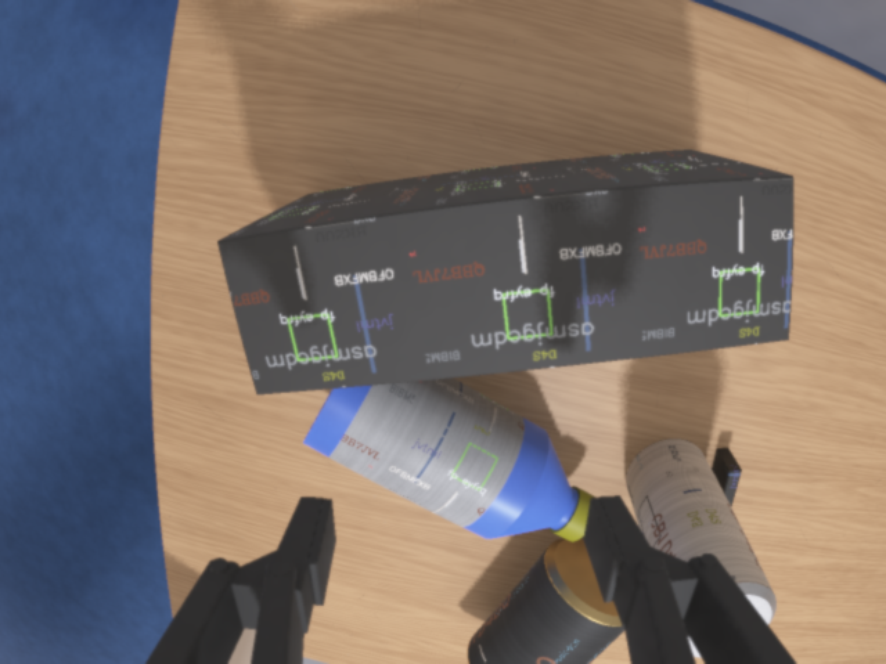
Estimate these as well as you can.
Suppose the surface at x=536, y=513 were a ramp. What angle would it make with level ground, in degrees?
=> 36°.
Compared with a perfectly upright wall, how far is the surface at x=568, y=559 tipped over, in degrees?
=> 0°.
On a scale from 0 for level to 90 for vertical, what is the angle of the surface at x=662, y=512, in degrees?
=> 90°.
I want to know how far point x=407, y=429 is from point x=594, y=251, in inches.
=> 5.2 in.
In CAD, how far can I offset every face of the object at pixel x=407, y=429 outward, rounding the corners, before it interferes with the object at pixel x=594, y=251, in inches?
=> 0.4 in.
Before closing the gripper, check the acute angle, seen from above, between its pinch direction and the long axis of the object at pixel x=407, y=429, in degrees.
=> 30°.
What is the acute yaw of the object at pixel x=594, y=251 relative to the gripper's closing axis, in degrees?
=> 9°.
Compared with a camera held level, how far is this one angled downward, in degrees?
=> 68°.
